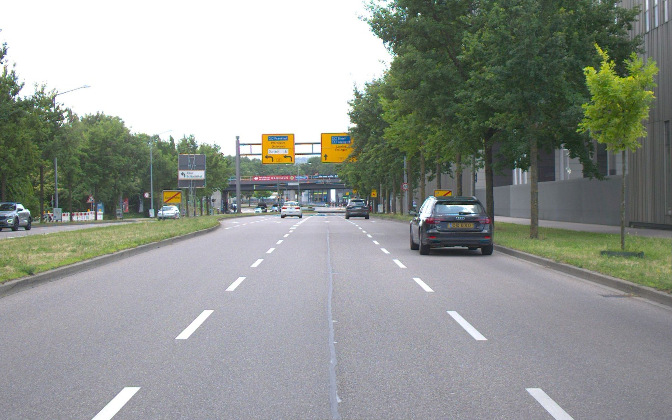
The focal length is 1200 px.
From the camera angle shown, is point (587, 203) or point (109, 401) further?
point (587, 203)

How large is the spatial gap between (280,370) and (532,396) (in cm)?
221

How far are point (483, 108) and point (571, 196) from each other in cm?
2555

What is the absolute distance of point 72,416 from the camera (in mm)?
8021

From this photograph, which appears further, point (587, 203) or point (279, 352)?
point (587, 203)

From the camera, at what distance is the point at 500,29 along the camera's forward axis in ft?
119

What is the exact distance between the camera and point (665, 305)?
16012 mm

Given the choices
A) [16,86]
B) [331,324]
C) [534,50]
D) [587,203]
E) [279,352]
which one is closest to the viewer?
[279,352]

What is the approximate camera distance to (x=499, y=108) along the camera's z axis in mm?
40818

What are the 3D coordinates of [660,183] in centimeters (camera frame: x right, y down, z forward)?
(1285, -87, 4712)

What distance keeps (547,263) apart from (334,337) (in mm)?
14038

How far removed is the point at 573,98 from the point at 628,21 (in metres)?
12.4

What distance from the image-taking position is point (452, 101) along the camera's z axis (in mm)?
41736

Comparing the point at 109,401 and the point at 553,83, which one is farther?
the point at 553,83

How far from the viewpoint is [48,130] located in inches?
3051

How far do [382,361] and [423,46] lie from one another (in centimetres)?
3105

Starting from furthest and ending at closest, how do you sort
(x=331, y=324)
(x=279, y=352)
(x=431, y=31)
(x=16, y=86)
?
1. (x=16, y=86)
2. (x=431, y=31)
3. (x=331, y=324)
4. (x=279, y=352)

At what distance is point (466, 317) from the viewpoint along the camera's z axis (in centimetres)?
1437

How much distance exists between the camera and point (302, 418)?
26.2 ft

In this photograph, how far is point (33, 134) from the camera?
241ft

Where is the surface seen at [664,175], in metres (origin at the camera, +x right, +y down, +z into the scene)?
(12.91, -1.18, 46.82)

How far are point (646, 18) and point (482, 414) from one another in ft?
143

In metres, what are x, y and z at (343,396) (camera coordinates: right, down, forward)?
(0.07, 1.39, 8.82)
